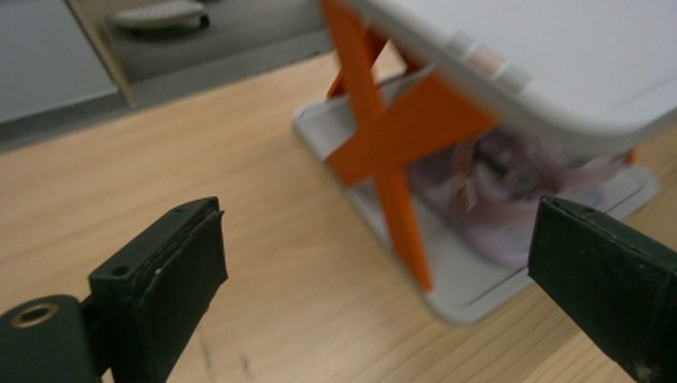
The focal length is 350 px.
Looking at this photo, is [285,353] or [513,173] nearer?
[285,353]

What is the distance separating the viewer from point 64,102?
1276 millimetres

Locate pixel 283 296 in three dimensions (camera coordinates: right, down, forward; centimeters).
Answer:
(-3.9, 7.4, 24.5)

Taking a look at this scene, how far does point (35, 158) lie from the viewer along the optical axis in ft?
1.08

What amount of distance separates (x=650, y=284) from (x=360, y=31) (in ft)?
0.55

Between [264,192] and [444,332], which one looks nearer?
[444,332]

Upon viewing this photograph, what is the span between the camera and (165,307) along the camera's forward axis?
0.212 ft

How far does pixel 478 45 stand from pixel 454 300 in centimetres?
16.6

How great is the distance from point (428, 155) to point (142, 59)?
5.650 ft

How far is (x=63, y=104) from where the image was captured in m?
1.27

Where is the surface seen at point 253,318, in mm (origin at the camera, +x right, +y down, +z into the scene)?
(-58, 86, 235)

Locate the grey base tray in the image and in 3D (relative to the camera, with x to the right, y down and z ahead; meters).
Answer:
[463, 280], at (0.088, 0.062, 0.243)

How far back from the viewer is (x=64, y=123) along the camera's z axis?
4.174 feet

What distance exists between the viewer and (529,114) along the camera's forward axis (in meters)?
0.11

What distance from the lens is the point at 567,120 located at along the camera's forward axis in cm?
10.5

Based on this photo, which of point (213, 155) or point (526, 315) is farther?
point (213, 155)

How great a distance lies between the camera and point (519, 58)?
0.13 metres

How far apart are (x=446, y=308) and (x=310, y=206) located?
13.2 centimetres
